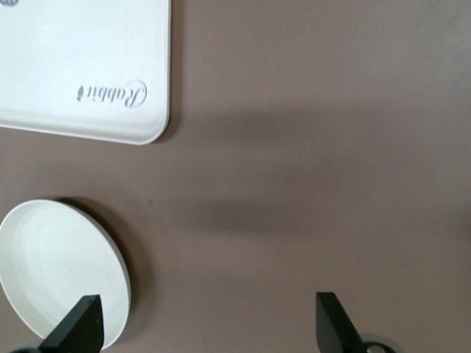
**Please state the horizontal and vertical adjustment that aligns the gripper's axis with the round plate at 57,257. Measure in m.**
You'd move 0.207 m left and 0.085 m down.

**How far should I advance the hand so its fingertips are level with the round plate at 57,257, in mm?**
About 281 mm along the axis.

